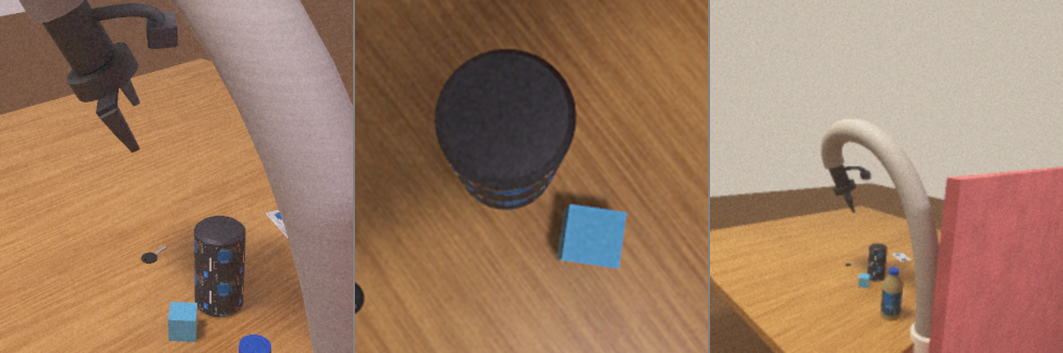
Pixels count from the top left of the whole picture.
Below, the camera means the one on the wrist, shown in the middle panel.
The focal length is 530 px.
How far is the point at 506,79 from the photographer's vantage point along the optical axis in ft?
0.823

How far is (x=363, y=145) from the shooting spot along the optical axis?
36.6 cm

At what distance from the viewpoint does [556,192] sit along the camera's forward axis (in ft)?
1.204

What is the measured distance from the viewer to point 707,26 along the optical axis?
38.8cm

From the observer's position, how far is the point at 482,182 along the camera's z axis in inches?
9.69

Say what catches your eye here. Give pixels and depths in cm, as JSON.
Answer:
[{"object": "can", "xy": [505, 126], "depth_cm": 24.7}, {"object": "block", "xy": [591, 236], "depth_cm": 32.9}]
